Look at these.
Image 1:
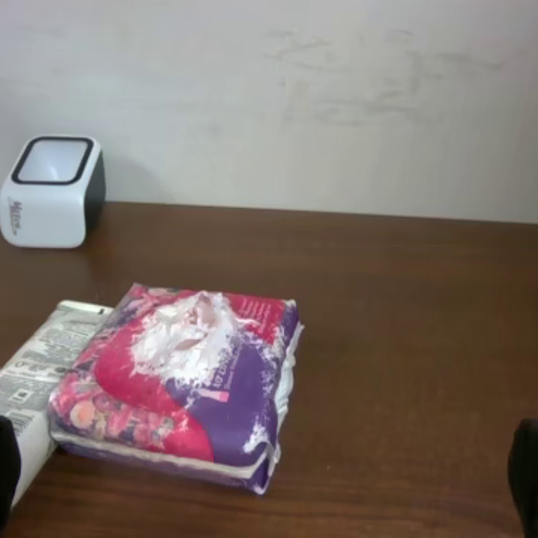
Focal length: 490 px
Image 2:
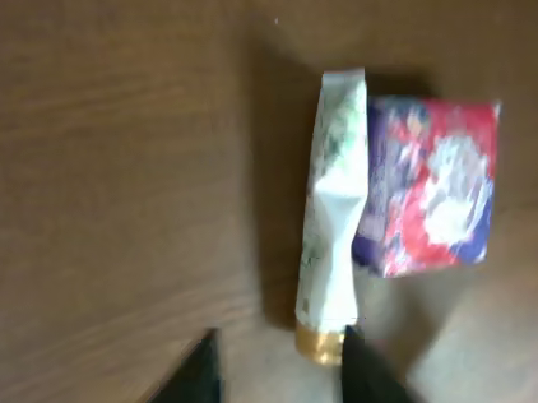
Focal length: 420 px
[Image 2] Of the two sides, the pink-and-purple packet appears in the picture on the right.
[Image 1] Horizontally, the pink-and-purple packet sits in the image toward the left.
